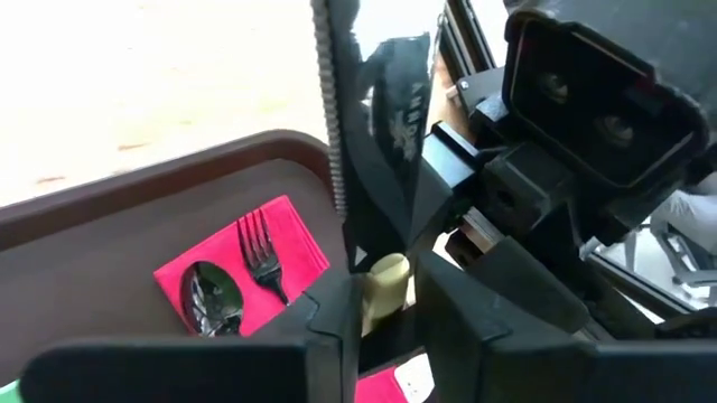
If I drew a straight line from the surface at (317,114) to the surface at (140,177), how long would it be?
~16.4 cm
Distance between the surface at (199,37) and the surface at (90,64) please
~8.3 cm
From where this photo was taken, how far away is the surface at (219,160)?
~27.6 cm
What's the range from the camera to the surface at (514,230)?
~12.3 cm
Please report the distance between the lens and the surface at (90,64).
~25.5 cm
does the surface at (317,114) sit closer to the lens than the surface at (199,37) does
no
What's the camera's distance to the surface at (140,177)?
~24.3 cm
